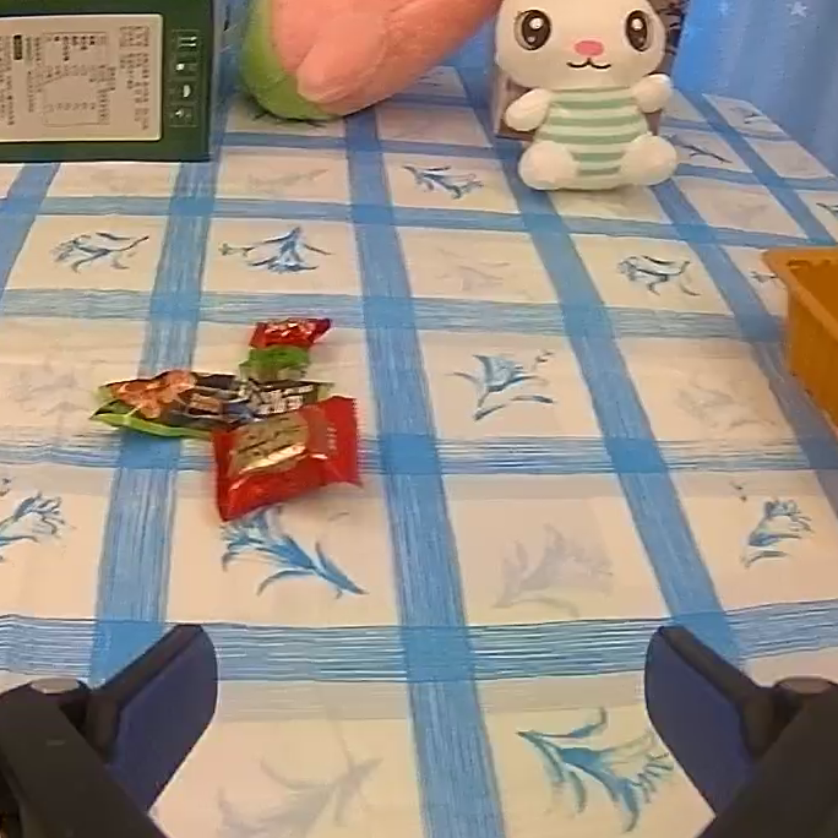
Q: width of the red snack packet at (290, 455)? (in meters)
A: 0.036 m.
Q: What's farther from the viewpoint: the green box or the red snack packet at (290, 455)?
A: The green box.
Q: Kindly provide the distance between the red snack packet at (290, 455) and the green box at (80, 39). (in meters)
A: 0.367 m.
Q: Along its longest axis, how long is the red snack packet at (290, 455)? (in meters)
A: 0.065 m.
